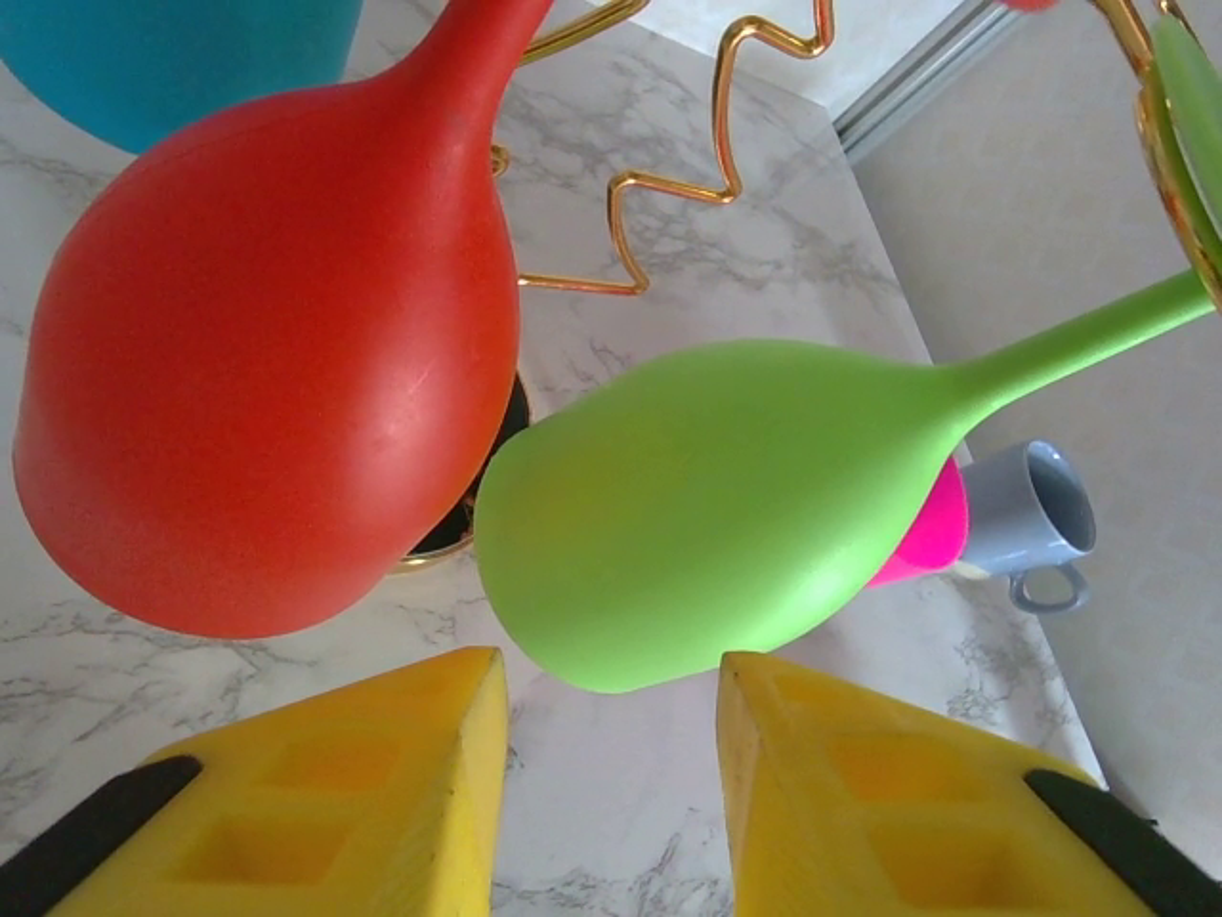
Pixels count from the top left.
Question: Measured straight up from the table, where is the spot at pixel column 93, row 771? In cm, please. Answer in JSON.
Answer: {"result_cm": 0.0}

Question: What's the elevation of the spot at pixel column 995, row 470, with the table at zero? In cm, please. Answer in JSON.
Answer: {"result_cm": 7.0}

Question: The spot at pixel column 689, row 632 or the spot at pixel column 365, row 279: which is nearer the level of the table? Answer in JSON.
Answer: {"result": "spot at pixel column 689, row 632"}

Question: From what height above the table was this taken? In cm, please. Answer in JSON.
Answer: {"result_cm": 31.6}

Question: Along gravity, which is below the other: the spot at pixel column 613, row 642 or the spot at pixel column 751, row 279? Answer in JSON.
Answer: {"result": "spot at pixel column 751, row 279"}

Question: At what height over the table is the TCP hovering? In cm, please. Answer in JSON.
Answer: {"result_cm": 23.5}

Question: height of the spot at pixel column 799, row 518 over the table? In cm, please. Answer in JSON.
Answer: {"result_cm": 22.9}

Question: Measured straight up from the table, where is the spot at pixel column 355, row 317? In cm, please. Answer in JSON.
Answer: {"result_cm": 22.9}

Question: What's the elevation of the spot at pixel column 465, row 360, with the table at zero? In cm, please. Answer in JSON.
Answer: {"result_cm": 22.4}

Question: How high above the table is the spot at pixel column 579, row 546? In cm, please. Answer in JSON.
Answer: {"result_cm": 18.8}

